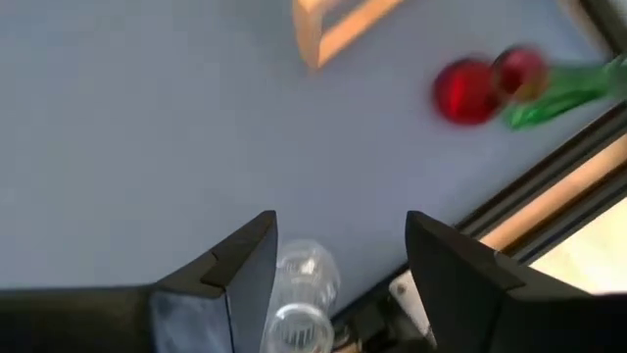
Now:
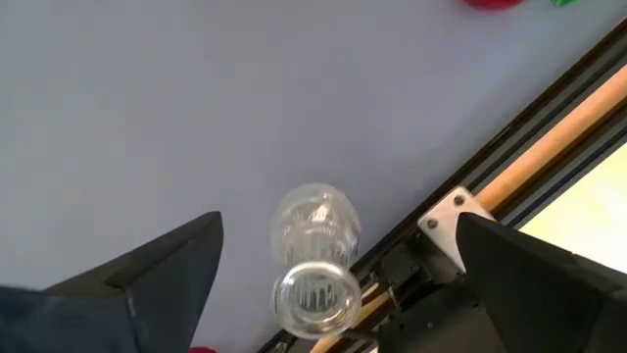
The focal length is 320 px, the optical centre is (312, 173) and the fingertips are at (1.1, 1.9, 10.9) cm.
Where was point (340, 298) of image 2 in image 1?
[316, 339]
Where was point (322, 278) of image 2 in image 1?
[303, 320]
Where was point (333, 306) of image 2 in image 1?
[309, 344]
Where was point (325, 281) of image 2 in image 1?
[305, 324]
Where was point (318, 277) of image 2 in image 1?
[300, 320]
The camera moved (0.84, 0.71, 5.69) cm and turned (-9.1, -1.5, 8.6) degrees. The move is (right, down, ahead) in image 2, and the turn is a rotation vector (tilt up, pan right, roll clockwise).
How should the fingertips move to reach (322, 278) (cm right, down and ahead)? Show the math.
In image 1: (303, 320)
Lens distortion: small
With the camera's turn undone = (303, 320) rotated by (9.1, 1.5, -8.6) degrees = (329, 262)
Shift in y = 262 - 278 = -16 px
Pixels from centre = 262 - 173 = 89 px
Depth = (focal length · move down - pixels from centre · move ahead) / shift = (320 · 0.71 - 89 · 5.69) / (-16) = (227.2 - 506.41) / (-16) = -279.21 / (-16) = 17.5 cm
Right of the camera = (x - centre x) · depth / focal length = (322 - 312) · 17.5 / 320 = 0.5 cm
Down from the camera = (y - centre y) · depth / focal length = (278 - 173) · 17.5 / 320 = 5.7 cm
Offset = (right, down, depth) - fingertips = (0.5, 5.7, 17.5) - (1.1, 1.9, 10.9) = (-0.6, 3.8, 6.6) cm
Would the fingertips close on that exact spot? no
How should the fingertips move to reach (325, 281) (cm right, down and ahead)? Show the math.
In image 1: (305, 324)
Lens distortion: small
With the camera's turn undone = (305, 324) rotated by (9.1, 1.5, -8.6) degrees = (331, 265)
Shift in y = 265 - 281 = -16 px
Pixels from centre = 265 - 173 = 92 px
Depth = (focal length · move down - pixels from centre · move ahead) / shift = (320 · 0.71 - 92 · 5.69) / (-16) = (227.2 - 523.48) / (-16) = -296.28 / (-16) = 18.5 cm
Right of the camera = (x - centre x) · depth / focal length = (325 - 312) · 18.5 / 320 = 0.8 cm
Down from the camera = (y - centre y) · depth / focal length = (281 - 173) · 18.5 / 320 = 6.2 cm
Offset = (right, down, depth) - fingertips = (0.8, 6.2, 18.5) - (1.1, 1.9, 10.9) = (-0.3, 4.3, 7.6) cm
Would the fingertips close on that exact spot? no
